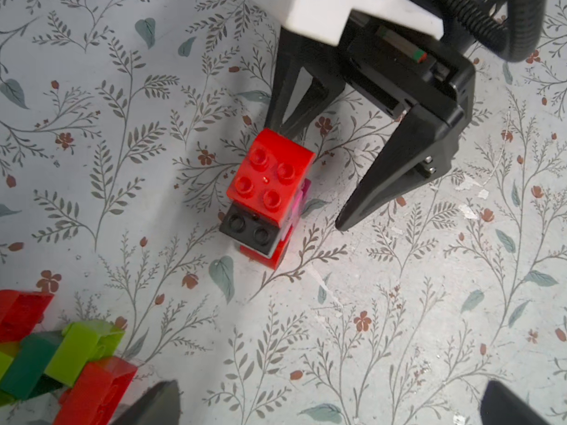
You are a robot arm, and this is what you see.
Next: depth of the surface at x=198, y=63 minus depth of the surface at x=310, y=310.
5.9 centimetres
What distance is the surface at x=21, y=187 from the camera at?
27.6 centimetres
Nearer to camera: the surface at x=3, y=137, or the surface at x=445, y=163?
the surface at x=445, y=163
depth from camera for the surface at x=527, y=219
25.6 centimetres
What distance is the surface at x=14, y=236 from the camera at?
26.6 centimetres
